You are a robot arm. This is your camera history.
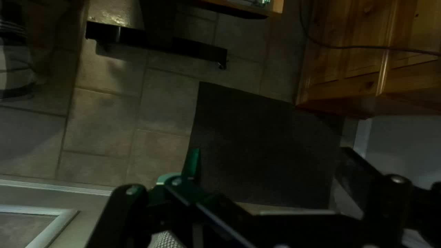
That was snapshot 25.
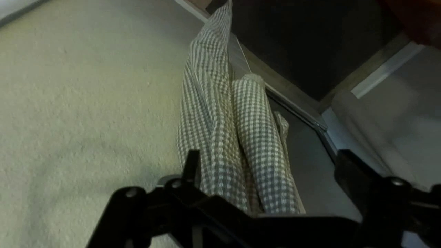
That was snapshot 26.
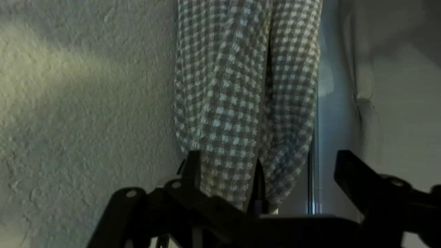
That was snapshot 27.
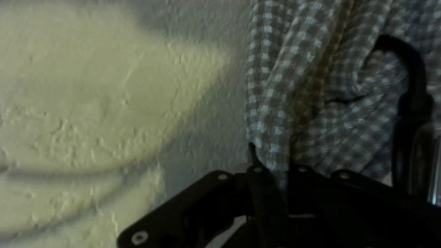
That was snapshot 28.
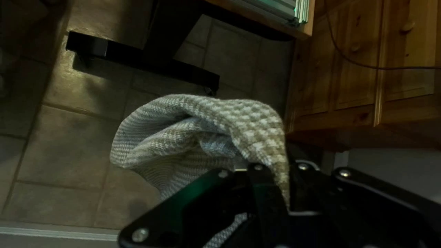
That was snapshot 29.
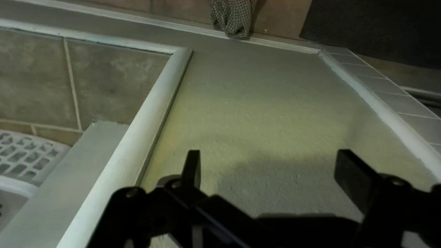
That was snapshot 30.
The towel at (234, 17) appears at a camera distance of 0.93 m.
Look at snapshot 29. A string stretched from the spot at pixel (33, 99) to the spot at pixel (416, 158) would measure 1.59 m.
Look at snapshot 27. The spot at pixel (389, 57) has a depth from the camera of 0.98 m.
